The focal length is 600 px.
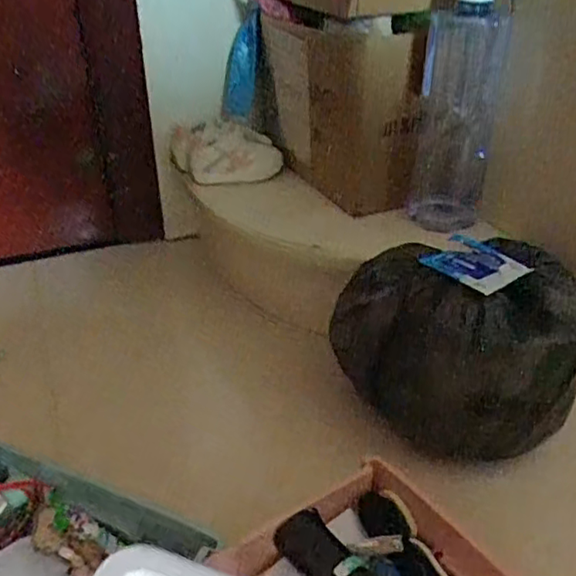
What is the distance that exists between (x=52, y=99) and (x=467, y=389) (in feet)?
2.540

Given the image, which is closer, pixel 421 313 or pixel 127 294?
pixel 421 313

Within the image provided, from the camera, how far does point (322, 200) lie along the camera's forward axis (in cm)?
85.6

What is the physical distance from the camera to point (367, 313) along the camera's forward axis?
0.625 meters

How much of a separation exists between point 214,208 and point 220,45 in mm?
271

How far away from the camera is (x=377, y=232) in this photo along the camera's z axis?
2.561 feet

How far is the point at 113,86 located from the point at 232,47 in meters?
0.192

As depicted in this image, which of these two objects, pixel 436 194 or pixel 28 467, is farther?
pixel 436 194

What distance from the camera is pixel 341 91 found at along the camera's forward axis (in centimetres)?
79.3

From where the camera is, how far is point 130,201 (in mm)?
1044

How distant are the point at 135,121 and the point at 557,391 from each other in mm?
731

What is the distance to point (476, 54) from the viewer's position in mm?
700

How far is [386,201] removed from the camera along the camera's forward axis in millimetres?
866

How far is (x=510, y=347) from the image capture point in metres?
0.543

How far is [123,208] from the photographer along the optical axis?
1.055 metres

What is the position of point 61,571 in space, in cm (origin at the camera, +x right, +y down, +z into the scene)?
(-17.6, 22.0, 46.8)

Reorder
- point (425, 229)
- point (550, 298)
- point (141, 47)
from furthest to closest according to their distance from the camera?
point (141, 47) > point (425, 229) > point (550, 298)

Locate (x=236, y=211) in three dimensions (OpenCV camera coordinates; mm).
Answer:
(-73, -109, 857)

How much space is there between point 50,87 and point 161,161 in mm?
203

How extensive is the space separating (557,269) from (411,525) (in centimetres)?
28.0

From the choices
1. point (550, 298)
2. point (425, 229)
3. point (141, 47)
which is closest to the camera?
point (550, 298)

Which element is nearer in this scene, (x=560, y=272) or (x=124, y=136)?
(x=560, y=272)

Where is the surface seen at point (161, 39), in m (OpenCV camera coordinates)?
(-0.187, -0.368, 0.895)
